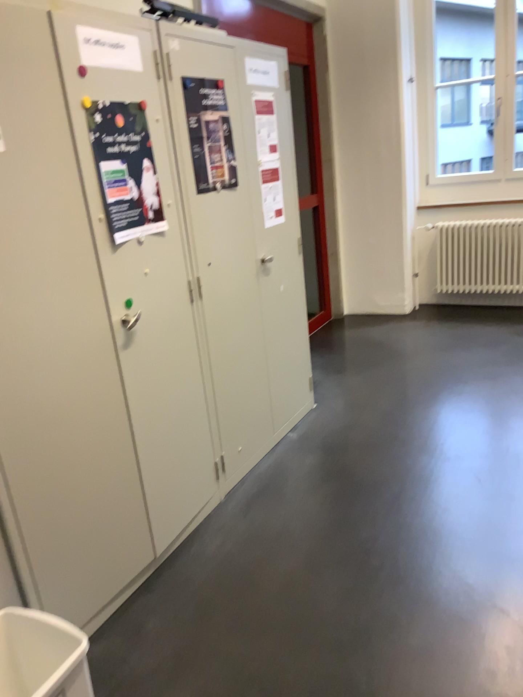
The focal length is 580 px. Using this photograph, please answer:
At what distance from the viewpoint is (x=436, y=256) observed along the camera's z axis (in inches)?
191

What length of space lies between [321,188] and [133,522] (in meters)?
3.45

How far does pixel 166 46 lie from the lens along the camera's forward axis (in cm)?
202

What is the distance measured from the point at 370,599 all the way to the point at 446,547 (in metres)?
0.38

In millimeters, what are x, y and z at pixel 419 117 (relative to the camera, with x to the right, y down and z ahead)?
(1277, -1796, 4645)

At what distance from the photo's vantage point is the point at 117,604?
1985 millimetres

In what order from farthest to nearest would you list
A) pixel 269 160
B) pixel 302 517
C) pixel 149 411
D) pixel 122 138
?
pixel 269 160, pixel 302 517, pixel 149 411, pixel 122 138

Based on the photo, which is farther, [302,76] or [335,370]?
[302,76]

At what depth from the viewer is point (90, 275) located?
5.79 ft

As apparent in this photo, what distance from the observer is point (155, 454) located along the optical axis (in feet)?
6.91

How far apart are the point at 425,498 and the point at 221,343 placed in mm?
1073

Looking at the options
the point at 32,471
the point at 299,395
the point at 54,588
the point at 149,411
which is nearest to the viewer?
the point at 32,471

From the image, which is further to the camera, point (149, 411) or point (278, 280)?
point (278, 280)

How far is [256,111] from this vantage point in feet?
8.59

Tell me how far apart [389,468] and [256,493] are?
2.05 feet

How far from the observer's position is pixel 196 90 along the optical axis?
2.22 metres

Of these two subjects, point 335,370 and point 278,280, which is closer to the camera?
point 278,280

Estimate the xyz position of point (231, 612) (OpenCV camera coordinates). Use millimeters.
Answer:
(-94, 890, 1896)

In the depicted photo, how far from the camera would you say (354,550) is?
213 cm

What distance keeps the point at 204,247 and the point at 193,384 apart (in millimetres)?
551

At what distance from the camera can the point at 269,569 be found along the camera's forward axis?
2.08 m

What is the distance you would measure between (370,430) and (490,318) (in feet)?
6.90

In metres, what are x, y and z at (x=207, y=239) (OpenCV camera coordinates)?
(-0.22, -0.41, 2.36)
